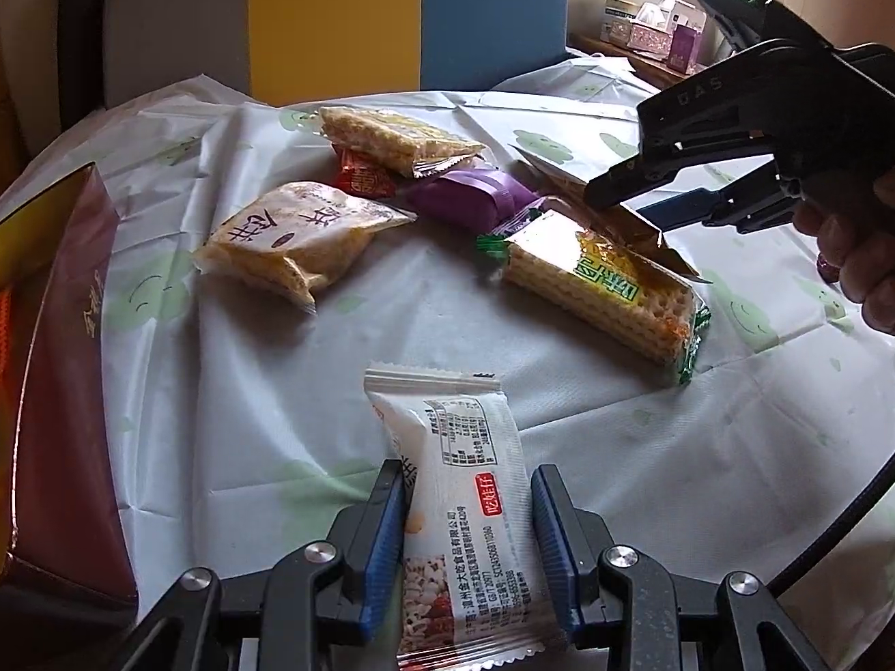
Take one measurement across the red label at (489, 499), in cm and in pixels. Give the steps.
Physical size ~ 1.1 cm
Edges: (483, 473), (493, 516)
Size in the image = sqrt((493 - 483)**2 + (516 - 473)**2) = 44 px
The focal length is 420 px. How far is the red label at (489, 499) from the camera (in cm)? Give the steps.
Depth = focal length * physical size / size in the image = 420 * 1.1 / 44 = 10.5 cm
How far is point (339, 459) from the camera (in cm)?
12.6
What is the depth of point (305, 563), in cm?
7.0
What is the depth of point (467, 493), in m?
0.102
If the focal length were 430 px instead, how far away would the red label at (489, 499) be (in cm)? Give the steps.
Depth = focal length * physical size / size in the image = 430 * 1.1 / 44 = 10.8 cm
